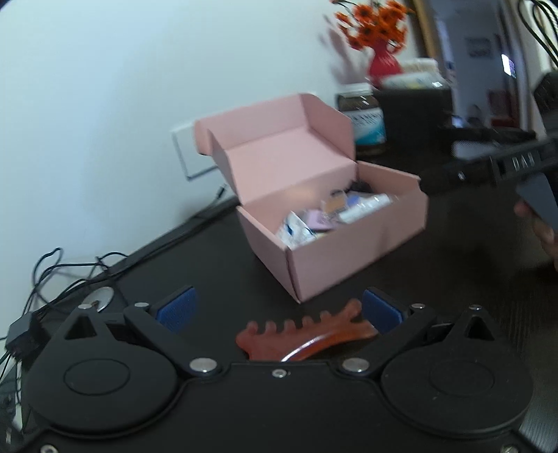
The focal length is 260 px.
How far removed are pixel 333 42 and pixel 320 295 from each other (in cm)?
79.4

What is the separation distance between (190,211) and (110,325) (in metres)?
0.41

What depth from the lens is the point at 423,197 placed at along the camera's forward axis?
247mm

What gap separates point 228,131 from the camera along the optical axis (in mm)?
354

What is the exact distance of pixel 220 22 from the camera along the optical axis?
419mm

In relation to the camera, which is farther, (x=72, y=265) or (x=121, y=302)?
(x=72, y=265)

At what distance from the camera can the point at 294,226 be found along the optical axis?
297 mm

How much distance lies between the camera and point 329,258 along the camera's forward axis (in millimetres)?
213

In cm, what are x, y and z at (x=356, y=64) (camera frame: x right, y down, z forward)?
(26.8, -56.9, 75.7)

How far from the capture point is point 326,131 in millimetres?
362

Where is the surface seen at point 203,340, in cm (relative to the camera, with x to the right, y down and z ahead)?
(-6.5, 9.6, 20.1)

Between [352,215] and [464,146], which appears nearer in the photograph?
[352,215]

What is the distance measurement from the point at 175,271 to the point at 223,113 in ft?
0.76

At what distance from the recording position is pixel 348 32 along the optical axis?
2.063ft

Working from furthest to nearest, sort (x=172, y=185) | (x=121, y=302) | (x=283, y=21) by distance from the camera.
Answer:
1. (x=283, y=21)
2. (x=172, y=185)
3. (x=121, y=302)

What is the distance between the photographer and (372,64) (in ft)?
2.15

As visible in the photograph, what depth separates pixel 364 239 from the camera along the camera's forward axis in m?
0.23

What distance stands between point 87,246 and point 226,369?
0.42m

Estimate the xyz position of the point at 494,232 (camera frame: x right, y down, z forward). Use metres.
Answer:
(0.248, 0.005, 0.226)

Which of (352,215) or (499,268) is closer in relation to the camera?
(499,268)

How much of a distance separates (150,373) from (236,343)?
14.1 centimetres

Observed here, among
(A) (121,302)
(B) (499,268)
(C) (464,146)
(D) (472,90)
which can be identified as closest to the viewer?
(B) (499,268)

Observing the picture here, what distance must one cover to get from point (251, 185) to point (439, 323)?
26.1 centimetres
